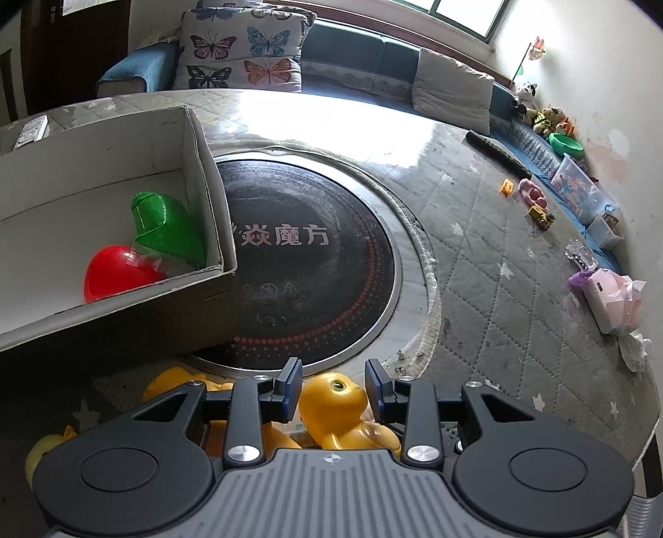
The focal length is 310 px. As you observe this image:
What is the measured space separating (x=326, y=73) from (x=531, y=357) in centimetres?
176.1

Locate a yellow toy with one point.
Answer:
(43, 448)

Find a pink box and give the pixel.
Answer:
(609, 298)

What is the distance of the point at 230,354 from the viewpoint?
0.18m

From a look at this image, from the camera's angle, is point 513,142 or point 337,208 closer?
point 337,208

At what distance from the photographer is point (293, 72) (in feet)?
3.83

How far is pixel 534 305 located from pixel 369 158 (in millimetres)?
264

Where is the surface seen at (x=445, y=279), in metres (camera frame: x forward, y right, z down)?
(0.267, 0.101, -0.010)

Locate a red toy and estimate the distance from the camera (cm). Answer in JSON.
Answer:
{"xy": [112, 273], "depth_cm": 14.7}

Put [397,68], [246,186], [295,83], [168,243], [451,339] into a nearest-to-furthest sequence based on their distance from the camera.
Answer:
[168,243], [451,339], [246,186], [295,83], [397,68]

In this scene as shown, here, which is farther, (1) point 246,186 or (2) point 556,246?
(2) point 556,246

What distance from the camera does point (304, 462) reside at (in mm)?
59

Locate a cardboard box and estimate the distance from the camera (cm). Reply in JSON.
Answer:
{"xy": [207, 174], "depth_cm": 16.0}

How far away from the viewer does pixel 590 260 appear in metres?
0.36

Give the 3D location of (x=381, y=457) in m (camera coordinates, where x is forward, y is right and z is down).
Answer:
(0.061, 0.011, 0.037)

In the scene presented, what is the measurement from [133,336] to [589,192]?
6.760ft

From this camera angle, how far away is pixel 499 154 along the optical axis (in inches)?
20.41

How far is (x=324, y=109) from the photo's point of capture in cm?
42.3

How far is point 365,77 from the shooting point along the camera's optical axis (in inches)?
58.35

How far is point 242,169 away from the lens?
28.7cm

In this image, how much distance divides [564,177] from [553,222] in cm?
152.6

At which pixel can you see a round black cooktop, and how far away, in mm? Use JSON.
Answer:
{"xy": [307, 265], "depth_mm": 237}

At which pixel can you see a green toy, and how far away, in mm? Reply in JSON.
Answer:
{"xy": [166, 228], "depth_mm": 162}
